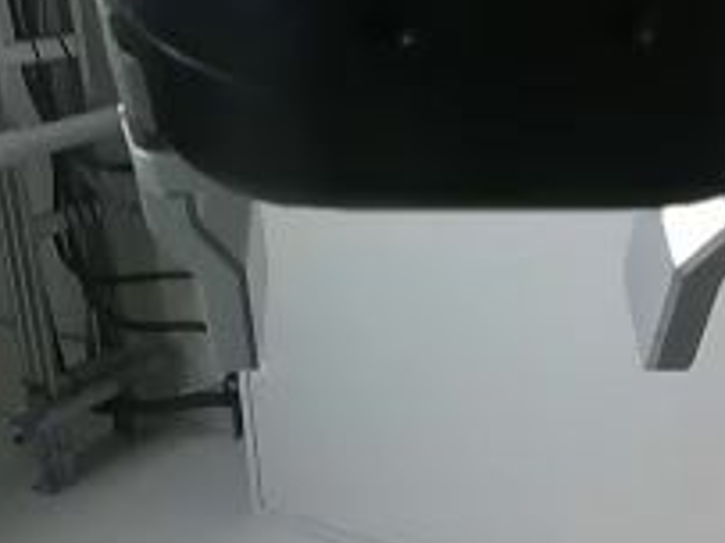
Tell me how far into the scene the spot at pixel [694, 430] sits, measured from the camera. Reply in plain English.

1.40 m.

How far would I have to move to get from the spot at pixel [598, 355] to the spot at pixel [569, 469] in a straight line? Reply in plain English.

I'd say 0.19 m.

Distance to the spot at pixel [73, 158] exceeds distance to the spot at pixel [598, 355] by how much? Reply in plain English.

Roughly 0.57 m farther from the camera.

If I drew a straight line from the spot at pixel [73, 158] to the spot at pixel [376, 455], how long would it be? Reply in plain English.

I get 0.80 m.

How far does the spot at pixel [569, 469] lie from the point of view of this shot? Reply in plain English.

Its depth is about 1.52 m.

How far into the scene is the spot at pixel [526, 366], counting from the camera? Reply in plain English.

I'd say 1.50 m.

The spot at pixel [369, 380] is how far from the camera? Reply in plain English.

Estimated at 1.66 m.

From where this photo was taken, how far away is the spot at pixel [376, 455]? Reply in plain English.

Approximately 1.70 m.

